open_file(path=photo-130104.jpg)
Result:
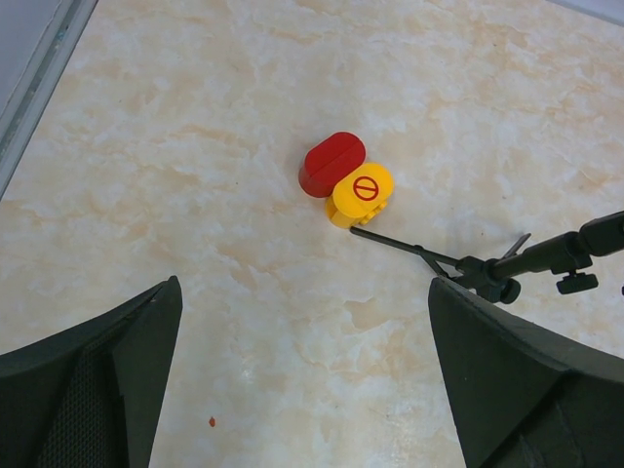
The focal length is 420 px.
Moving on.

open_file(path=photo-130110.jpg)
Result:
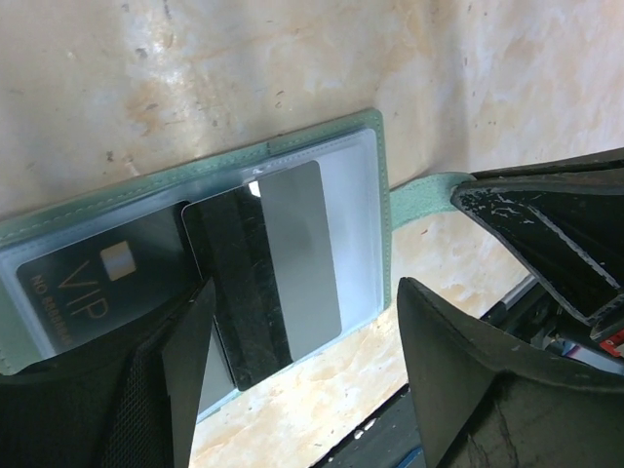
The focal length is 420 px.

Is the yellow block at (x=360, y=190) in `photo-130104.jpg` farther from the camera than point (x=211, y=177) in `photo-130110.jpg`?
Yes

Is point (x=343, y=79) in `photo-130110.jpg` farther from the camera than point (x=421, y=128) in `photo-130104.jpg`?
No

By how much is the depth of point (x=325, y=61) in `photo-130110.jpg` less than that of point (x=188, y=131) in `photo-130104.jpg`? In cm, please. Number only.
23.6

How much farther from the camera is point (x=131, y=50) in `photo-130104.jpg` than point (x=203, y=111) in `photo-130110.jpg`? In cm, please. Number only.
27.3

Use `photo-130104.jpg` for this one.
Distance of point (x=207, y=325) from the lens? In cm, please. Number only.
34.7

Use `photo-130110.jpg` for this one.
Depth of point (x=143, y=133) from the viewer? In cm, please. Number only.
12.9

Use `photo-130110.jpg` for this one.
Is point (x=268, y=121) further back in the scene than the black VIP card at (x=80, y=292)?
Yes

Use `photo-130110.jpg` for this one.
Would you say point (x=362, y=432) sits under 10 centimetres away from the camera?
No

